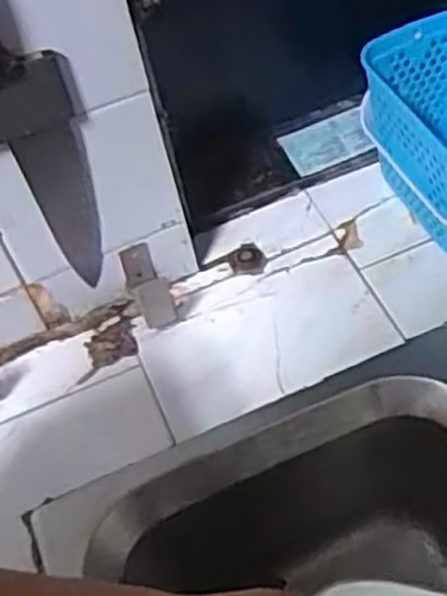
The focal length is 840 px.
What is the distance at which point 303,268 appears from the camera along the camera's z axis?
2.662 feet

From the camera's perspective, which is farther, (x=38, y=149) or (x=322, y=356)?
(x=322, y=356)

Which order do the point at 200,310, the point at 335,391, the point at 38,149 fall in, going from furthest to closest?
the point at 200,310
the point at 335,391
the point at 38,149

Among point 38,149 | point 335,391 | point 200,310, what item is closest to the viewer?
point 38,149

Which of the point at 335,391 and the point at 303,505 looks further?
the point at 303,505

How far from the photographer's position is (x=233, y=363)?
75.3 centimetres

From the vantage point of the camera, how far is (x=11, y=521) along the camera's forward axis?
699 millimetres

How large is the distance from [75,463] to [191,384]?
0.12 metres

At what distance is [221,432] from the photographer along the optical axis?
71.7cm

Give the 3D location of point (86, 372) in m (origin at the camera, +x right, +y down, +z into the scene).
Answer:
(-0.124, 0.068, 0.782)

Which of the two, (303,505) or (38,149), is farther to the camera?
(303,505)

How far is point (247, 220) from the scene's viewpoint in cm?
85.9

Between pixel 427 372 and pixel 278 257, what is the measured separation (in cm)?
19.1

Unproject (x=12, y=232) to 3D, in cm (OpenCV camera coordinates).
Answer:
(-17.0, -5.3, 70.5)

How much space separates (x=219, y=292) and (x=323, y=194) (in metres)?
0.16

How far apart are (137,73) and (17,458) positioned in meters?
0.34

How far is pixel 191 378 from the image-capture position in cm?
75.2

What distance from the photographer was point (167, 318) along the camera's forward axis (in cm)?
78.2

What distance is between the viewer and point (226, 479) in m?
0.71

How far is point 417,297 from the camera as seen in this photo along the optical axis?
30.43 inches

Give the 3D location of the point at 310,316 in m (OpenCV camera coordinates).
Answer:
(0.081, 0.017, 0.776)

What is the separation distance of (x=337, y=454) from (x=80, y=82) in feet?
1.36
